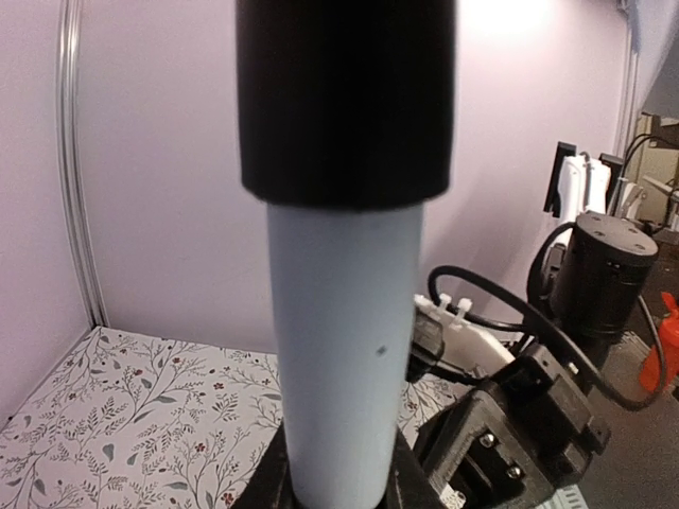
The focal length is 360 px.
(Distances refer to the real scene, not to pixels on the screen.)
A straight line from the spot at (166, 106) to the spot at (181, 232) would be 22.2 cm long.
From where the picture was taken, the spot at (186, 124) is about 53.2 cm away.
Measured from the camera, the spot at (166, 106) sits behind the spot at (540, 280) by 25.8 cm.
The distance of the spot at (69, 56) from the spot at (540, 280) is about 77.3 cm.
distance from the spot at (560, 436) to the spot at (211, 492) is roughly 40.5 cm
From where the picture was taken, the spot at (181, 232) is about 60.1 cm away.
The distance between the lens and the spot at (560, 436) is 12.5 cm.
